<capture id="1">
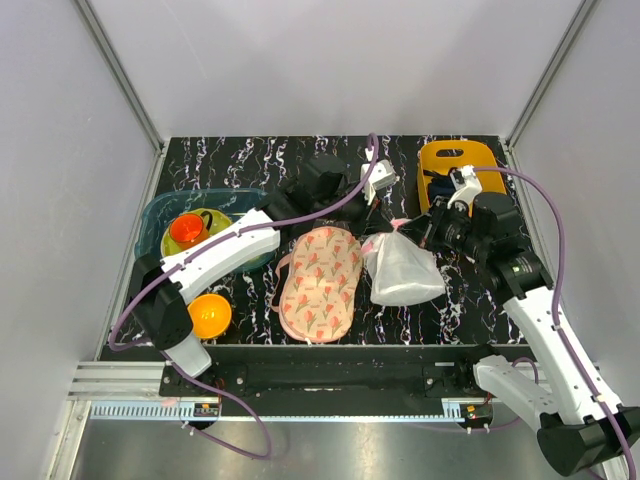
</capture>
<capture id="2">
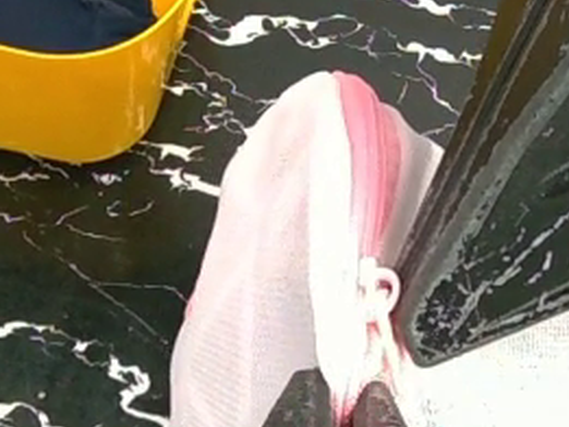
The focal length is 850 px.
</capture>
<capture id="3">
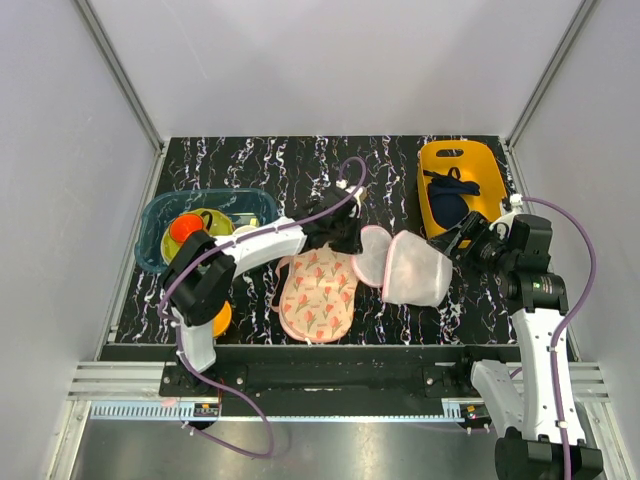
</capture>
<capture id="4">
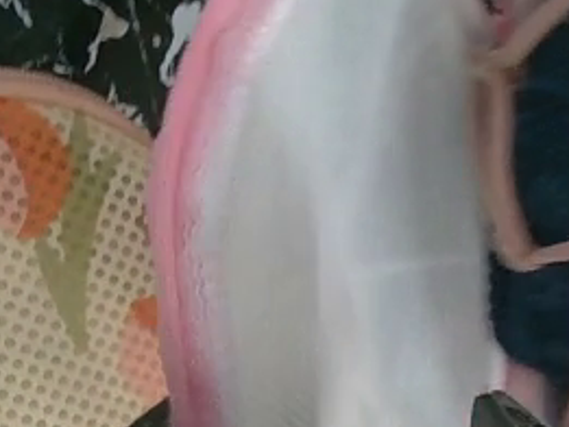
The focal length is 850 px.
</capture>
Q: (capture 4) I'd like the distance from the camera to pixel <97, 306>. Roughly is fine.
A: About 18 cm
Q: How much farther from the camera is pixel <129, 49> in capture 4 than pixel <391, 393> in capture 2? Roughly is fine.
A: 7 cm
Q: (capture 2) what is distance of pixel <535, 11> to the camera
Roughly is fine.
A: About 12 cm
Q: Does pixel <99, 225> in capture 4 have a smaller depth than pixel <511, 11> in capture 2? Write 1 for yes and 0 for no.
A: 0
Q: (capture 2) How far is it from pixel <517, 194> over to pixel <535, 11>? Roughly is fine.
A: About 3 cm
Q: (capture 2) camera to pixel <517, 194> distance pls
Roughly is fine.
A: About 13 cm
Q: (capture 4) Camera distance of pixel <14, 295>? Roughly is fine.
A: About 18 cm
